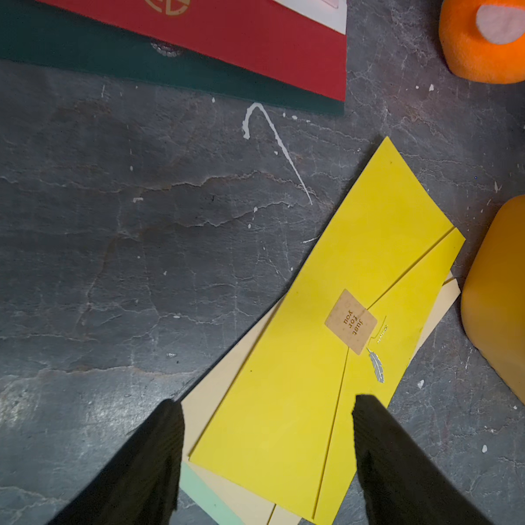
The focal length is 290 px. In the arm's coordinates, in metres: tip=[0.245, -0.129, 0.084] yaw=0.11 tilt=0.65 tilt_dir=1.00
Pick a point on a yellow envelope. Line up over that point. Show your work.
Yellow envelope: pixel (327, 327)
Spot straight below the gripper: (210, 352)
Offset right in the image ≈ 0.077 m
Offset up in the image ≈ 0.006 m
Image right, in the arm's axes = (cos(yaw), sin(yaw)) = (cos(0.11), sin(0.11)) = (0.994, 0.110)
Image up, in the arm's axes = (-sin(yaw), cos(yaw)) = (-0.110, 0.994)
Move = offset right × image right + offset up × image up = 0.077 × (0.994, 0.110) + 0.006 × (-0.110, 0.994) = (0.076, 0.014) m
Goal = tip + move = (0.245, -0.129) + (0.076, 0.014) = (0.321, -0.115) m
Distance to move = √(0.076² + 0.014²) = 0.077 m
Lined up to begin with (within 0.02 m)? 0.077 ≥ 0.02, so no
